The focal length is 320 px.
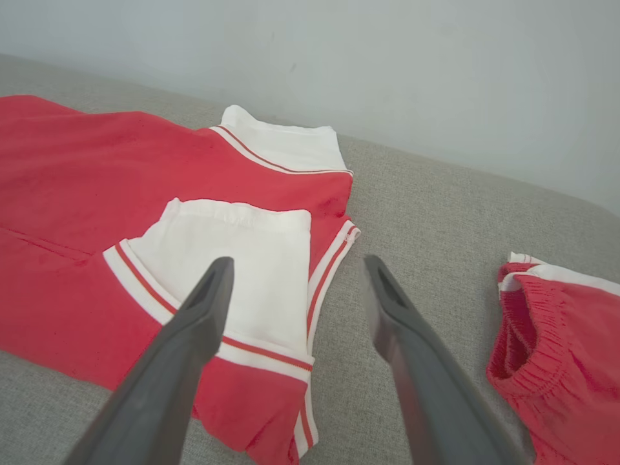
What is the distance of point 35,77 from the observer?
15.39 inches

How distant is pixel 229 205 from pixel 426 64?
33.8cm

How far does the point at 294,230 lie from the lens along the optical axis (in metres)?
0.26

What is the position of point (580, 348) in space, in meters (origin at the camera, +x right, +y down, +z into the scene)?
(0.153, 0.065, 0.171)

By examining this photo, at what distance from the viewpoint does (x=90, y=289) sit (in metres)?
0.21

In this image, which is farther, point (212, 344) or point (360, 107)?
point (360, 107)

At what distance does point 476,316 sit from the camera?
0.24 meters

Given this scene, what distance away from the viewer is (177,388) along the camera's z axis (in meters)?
0.07

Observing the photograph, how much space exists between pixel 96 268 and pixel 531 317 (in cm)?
28.4

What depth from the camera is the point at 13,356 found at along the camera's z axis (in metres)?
0.18

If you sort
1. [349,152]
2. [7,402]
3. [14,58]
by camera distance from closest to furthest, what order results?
[7,402] < [349,152] < [14,58]

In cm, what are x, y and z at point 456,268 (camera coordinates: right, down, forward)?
(12.2, 3.0, 26.3)

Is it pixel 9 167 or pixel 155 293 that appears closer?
pixel 155 293

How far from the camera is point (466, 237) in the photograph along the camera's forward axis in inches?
11.38

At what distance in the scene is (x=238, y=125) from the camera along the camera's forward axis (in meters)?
0.35

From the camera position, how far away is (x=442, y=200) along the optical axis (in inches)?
12.68

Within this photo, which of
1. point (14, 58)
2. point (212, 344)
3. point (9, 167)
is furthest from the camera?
point (14, 58)

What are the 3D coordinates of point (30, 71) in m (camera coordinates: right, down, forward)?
(-0.360, -0.208, 0.406)

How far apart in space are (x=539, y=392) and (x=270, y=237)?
7.83 inches

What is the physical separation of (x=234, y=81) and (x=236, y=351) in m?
0.46

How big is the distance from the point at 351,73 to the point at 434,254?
0.31 m

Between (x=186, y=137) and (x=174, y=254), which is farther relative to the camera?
(x=186, y=137)

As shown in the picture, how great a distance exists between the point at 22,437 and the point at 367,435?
0.652 feet
